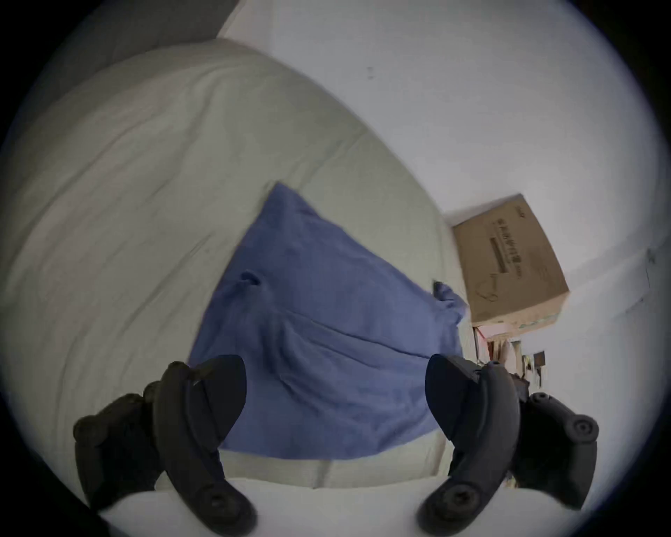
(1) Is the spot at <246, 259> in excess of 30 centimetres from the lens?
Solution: no
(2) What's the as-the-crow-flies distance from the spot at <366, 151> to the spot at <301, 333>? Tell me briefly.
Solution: Just about 55.0 centimetres.
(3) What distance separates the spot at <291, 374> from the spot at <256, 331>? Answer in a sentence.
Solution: My estimate is 5.7 centimetres.
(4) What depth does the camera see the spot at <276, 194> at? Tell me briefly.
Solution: 24.7 centimetres from the camera.
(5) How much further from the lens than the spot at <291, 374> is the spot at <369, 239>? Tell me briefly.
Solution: by 18.2 centimetres
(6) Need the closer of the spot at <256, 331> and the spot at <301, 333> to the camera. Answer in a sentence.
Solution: It's the spot at <256, 331>.
